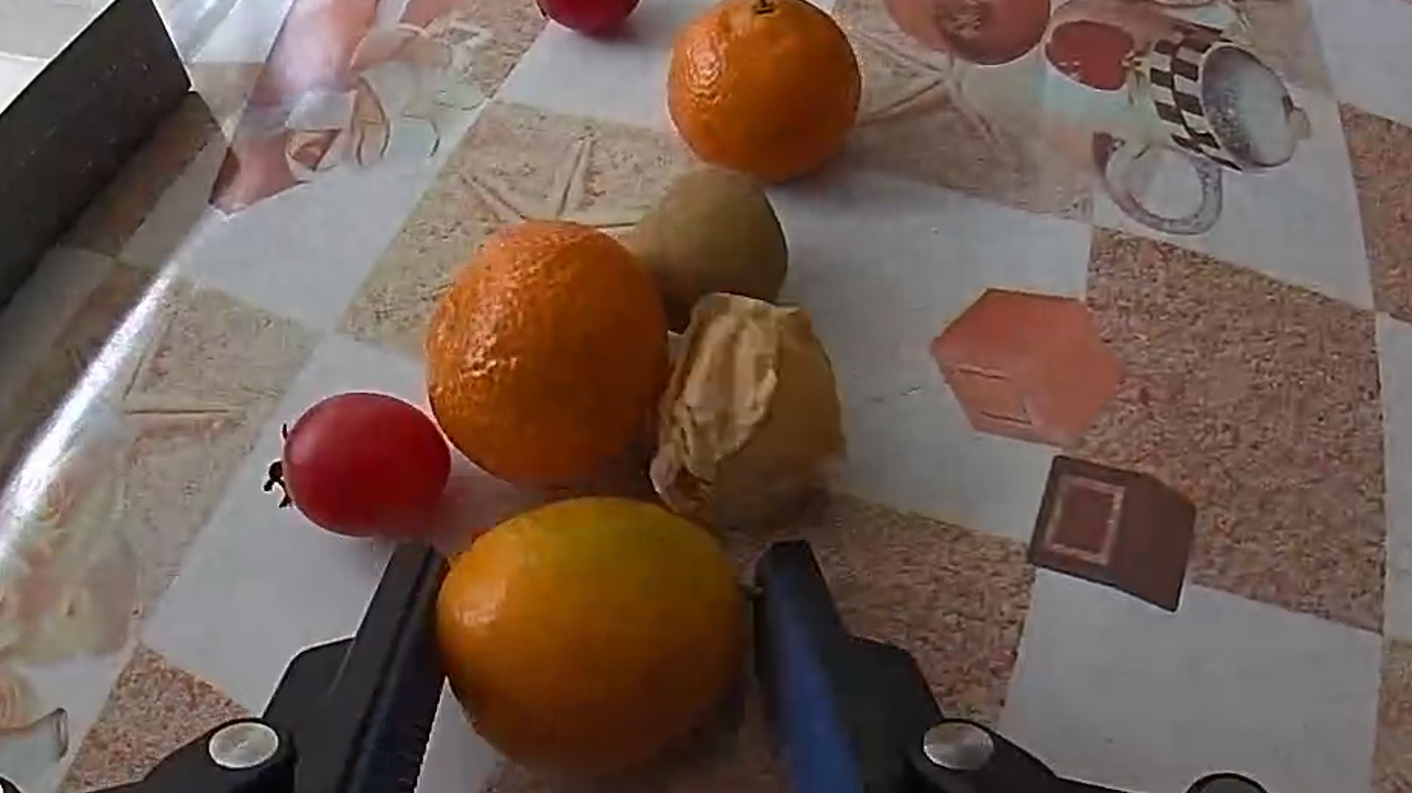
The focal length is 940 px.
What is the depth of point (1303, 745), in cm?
9.7
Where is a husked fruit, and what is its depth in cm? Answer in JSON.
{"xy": [746, 414], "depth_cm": 11.8}
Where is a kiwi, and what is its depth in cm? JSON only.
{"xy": [716, 232], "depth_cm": 13.9}
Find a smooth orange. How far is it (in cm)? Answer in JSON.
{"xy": [590, 634], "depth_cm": 10.0}
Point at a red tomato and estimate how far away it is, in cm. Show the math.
Pixel: (367, 463)
Edge pixels: (284, 437), (442, 491)
Size in pixels = √((442 - 284)² + (491 - 437)²) = 167 px
Actual size ≈ 2.5 cm
Depth = focal length · actual size / size in pixels = 940 · 2.5 / 167 = 14.1 cm
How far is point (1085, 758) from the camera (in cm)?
10.5
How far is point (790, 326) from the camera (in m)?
0.125
